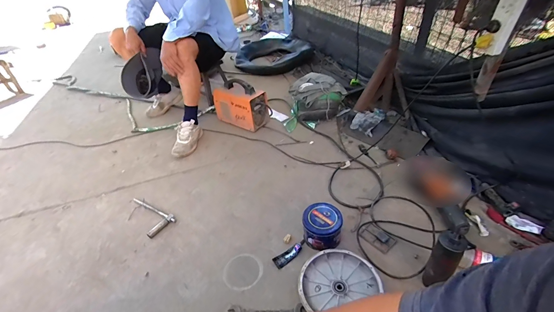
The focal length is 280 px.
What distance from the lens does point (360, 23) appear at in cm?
143.1

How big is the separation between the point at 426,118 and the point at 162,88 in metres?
1.352

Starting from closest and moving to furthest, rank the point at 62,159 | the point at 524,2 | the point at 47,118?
the point at 524,2, the point at 62,159, the point at 47,118

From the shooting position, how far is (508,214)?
33.02 inches

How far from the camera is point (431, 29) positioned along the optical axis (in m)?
1.021

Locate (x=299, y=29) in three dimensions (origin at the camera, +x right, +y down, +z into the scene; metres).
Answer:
(0.160, -0.911, 2.019)

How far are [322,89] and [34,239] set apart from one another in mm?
1271

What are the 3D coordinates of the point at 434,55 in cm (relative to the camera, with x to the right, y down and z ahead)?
(60.0, -38.4, 106.6)

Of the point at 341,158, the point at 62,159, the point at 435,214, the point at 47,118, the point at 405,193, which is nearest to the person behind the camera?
the point at 435,214

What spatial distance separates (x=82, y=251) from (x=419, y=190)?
1186mm

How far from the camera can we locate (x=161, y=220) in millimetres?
1005

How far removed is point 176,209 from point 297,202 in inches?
18.08

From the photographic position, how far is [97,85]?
7.579 feet

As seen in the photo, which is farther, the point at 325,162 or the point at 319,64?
the point at 319,64

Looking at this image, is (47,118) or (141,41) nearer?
(141,41)

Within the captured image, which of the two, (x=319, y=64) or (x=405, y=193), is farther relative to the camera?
(x=319, y=64)

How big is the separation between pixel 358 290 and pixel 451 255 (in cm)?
24.4

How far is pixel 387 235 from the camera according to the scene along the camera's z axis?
34.65 inches

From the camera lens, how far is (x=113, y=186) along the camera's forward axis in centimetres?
119.1

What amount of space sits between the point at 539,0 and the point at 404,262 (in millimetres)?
689

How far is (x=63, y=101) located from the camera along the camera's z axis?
71.44 inches

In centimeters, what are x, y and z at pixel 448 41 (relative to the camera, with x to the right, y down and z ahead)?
(59.5, -39.5, 96.7)

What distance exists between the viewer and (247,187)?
1144 millimetres
